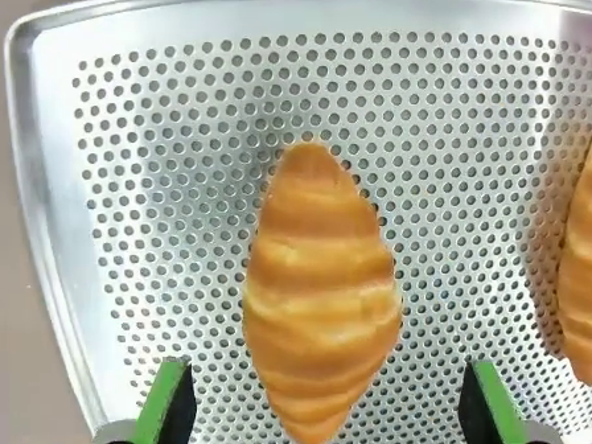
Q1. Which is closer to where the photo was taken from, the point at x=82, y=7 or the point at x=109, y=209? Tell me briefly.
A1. The closer one is the point at x=82, y=7.

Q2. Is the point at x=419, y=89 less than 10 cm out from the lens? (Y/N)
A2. N.

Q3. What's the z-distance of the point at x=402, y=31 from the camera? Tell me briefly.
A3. Estimated at 19.5 cm.

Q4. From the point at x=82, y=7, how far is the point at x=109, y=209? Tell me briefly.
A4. ~9.1 cm

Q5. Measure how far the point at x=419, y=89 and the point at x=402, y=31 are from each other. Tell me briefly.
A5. That's roughly 2.7 cm.

